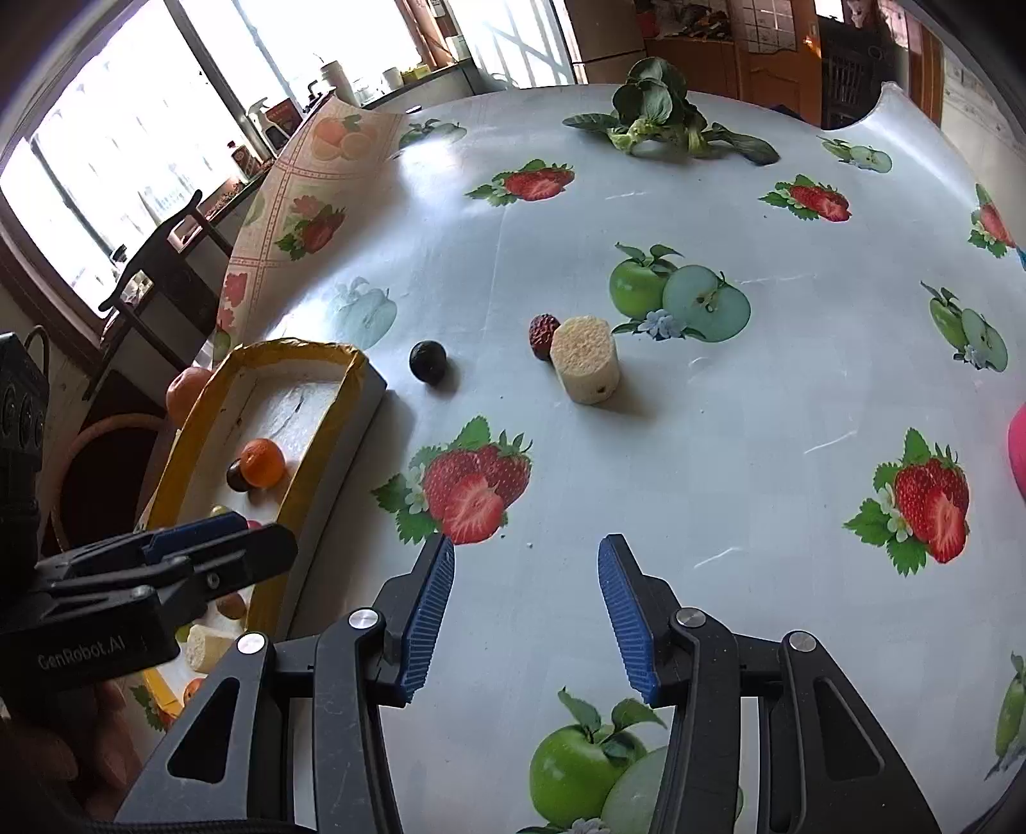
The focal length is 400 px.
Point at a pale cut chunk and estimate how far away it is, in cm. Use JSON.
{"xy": [585, 358], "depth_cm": 19.3}
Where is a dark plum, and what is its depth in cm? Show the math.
Position in the image: (428, 362)
Endpoints: (410, 350), (447, 372)
Span in pixels = sqrt((447 - 410)^2 + (372 - 350)^2) = 43 px
Actual span: about 2.8 cm
Depth = focal length * actual span / span in pixels = 400 * 2.8 / 43 = 26.0 cm
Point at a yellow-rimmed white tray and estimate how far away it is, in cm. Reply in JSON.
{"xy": [349, 391], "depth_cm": 22.4}
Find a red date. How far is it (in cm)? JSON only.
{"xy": [542, 336], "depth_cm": 22.1}
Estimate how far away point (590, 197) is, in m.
0.272
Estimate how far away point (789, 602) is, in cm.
13.0
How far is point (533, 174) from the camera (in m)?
0.298
